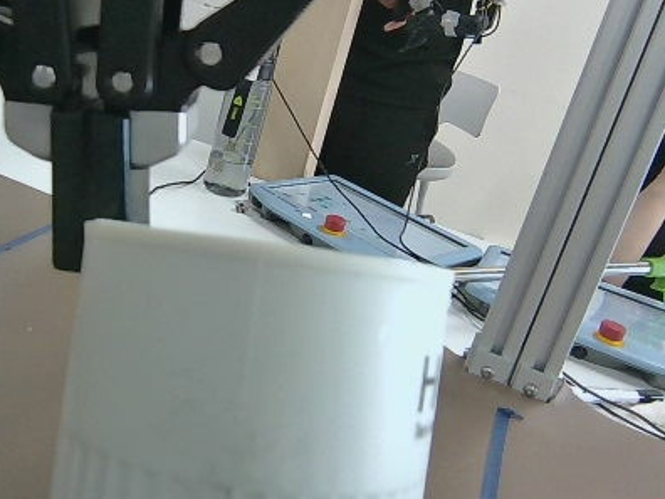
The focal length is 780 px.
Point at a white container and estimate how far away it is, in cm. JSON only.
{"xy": [251, 397], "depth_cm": 11.0}
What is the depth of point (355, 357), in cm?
11.3
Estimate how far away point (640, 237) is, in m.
1.262
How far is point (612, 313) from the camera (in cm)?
101.7
